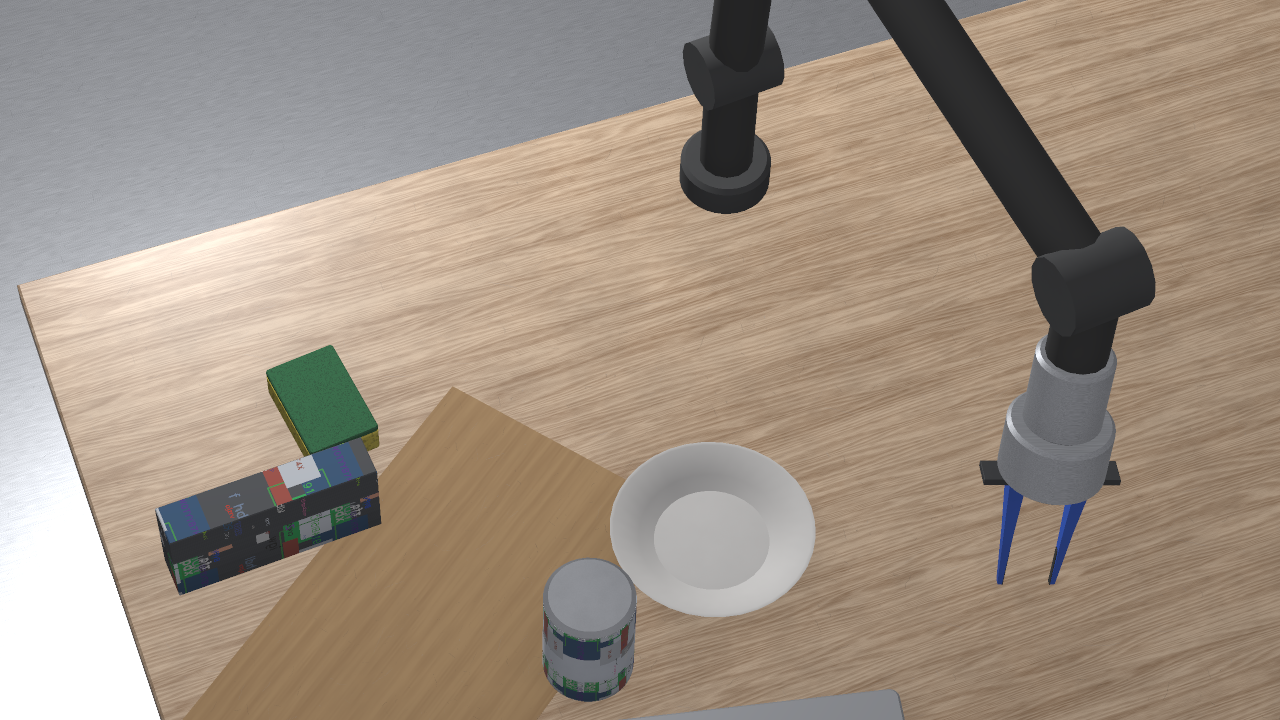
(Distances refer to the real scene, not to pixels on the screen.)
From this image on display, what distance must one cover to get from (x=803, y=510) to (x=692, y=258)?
293mm

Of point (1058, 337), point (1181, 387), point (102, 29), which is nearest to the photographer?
point (1058, 337)

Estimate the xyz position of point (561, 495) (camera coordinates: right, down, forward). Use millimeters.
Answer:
(-66, 115, 2552)

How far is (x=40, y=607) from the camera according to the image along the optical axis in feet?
11.590

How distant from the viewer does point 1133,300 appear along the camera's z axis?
7.193 ft

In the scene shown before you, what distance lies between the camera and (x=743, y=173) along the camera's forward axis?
271.3 cm

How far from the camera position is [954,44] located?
2.240m

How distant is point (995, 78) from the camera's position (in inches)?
88.33

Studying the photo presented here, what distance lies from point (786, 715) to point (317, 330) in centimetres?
55.3

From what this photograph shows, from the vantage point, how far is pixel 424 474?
2560mm

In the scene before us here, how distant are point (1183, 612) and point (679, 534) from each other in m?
0.423

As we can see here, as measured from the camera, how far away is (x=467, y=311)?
2.660 meters

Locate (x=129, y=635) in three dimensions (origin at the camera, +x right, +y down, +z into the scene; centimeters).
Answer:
(-59.5, 32.1, 351.4)

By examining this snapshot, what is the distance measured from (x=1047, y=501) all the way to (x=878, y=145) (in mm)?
579

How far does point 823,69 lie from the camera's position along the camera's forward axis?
283.2 centimetres

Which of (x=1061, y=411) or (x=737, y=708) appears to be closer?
(x=1061, y=411)

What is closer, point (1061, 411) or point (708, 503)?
point (1061, 411)

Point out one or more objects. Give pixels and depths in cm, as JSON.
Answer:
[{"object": "can", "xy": [589, 629], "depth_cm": 235.1}, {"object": "plate", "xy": [712, 529], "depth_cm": 253.2}]
